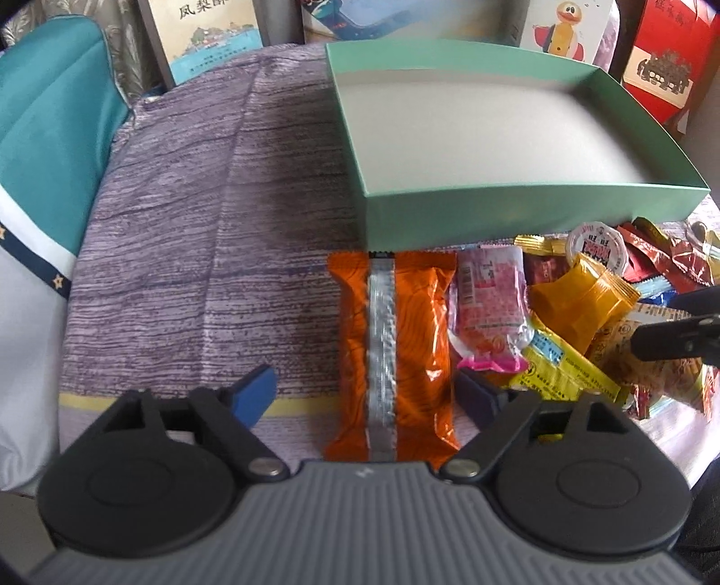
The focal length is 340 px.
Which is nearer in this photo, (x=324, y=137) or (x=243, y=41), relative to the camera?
(x=324, y=137)

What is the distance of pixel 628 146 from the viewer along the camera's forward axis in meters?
0.30

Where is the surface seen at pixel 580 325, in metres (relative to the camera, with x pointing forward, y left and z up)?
(0.167, -0.129, -0.022)

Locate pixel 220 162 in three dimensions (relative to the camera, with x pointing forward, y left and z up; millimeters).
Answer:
(270, 129, 115)

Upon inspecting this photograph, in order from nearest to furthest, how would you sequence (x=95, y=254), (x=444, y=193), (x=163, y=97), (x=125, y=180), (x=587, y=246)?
(x=444, y=193)
(x=587, y=246)
(x=95, y=254)
(x=125, y=180)
(x=163, y=97)

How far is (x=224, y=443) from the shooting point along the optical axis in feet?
0.22

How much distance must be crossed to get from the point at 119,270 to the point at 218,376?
0.450 ft

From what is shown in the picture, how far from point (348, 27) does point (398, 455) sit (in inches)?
20.69

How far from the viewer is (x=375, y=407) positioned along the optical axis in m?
0.15

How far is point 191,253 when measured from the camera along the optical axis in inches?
8.83

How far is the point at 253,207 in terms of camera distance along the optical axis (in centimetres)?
24.2

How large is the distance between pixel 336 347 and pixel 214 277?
0.324 ft

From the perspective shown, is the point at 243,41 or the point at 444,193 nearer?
the point at 444,193

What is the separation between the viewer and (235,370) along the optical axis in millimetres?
185

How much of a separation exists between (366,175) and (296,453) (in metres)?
0.20

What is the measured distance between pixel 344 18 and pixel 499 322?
469mm

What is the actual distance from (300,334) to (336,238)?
72mm

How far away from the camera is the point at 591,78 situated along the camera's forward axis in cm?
31.9

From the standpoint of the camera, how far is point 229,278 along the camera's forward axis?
0.695ft

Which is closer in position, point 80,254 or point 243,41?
point 80,254

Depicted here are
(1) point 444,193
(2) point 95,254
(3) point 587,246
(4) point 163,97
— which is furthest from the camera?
(4) point 163,97

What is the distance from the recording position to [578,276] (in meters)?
0.17

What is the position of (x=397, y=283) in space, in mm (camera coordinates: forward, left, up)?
(174, -18, 3)
